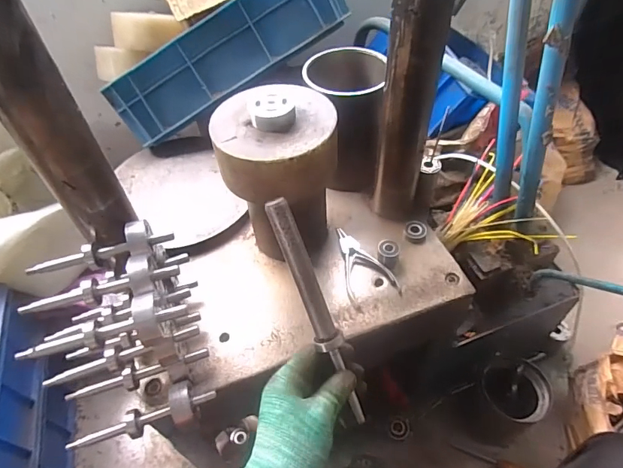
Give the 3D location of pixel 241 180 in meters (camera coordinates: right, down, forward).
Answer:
(-0.079, -0.060, 0.477)

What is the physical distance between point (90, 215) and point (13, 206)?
62.5 cm

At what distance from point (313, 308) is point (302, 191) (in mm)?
146

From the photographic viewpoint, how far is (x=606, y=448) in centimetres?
41.3

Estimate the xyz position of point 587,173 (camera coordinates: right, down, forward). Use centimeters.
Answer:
(84.2, -18.5, 129.0)

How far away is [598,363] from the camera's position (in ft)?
2.647

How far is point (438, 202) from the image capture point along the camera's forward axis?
0.833 metres

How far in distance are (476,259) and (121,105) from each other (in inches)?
25.84

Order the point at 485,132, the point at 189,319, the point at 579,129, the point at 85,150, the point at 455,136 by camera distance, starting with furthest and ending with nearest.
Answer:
the point at 579,129 → the point at 455,136 → the point at 485,132 → the point at 189,319 → the point at 85,150

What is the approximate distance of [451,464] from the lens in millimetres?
850

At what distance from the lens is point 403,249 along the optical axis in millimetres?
633

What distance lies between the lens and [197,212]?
26.37 inches

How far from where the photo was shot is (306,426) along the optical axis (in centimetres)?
37.3

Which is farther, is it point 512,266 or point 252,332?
point 512,266

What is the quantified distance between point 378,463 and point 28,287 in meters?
0.766

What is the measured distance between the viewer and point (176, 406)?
45.8cm

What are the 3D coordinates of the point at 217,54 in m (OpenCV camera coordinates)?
(-0.158, -0.302, 0.712)

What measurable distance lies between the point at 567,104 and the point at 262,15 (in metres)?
1.013

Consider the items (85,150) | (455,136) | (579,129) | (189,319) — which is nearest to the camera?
(85,150)

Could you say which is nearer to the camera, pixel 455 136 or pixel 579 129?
pixel 455 136

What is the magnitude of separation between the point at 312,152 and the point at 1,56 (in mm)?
280

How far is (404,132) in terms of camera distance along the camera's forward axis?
550 millimetres

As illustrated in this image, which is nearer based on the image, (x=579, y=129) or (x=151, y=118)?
(x=151, y=118)
